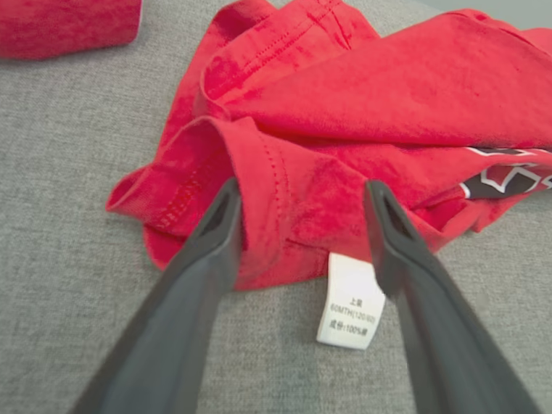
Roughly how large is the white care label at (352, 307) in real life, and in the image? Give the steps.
Actual size ≈ 3.1 cm
Edges: (346, 347), (360, 260)
Size in the image = √((360 − 346)² + (347 − 260)²) = 88 px
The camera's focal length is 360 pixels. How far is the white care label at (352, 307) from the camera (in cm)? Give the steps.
Distance = focal length × actual size ÷ size in the image = 360 × 3.1 ÷ 88 = 12.7 cm
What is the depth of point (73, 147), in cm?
12.8
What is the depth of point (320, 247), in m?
0.127
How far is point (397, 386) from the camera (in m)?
0.127
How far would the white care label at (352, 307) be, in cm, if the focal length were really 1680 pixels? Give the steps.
Distance = focal length × actual size ÷ size in the image = 1680 × 3.1 ÷ 88 = 59.2 cm
